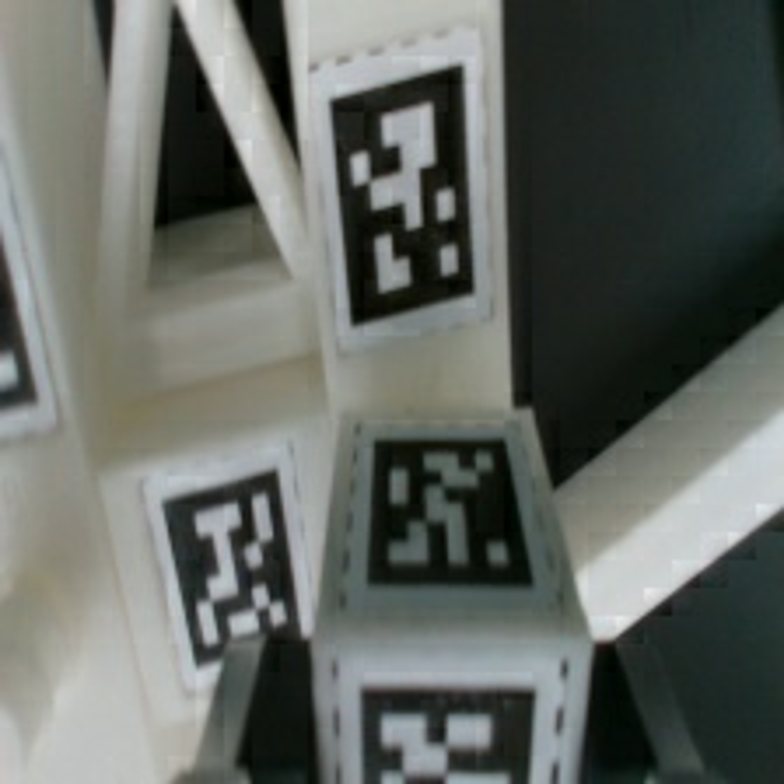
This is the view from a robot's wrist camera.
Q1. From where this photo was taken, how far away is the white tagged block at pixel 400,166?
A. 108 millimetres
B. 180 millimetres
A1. A

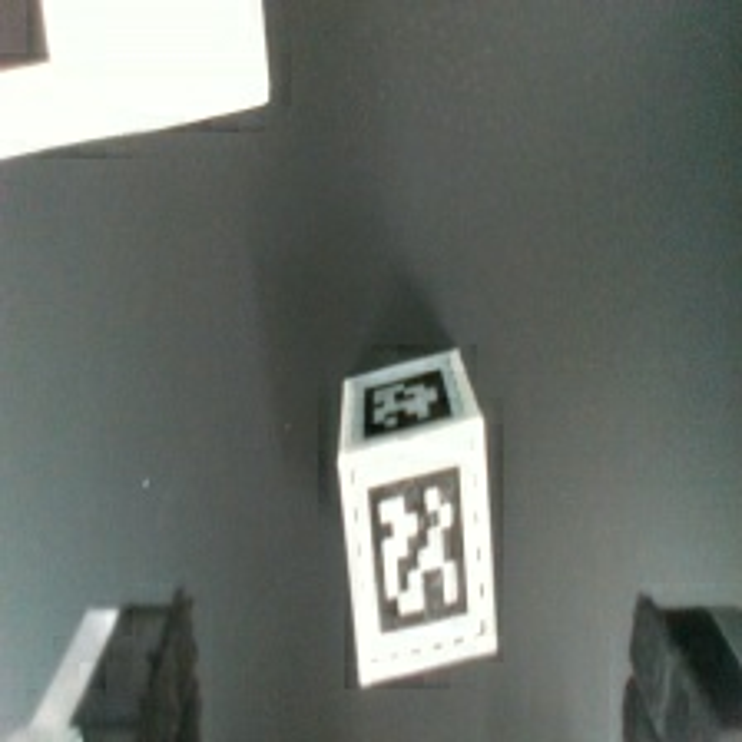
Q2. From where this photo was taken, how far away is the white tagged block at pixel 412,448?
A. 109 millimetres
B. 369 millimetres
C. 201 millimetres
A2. A

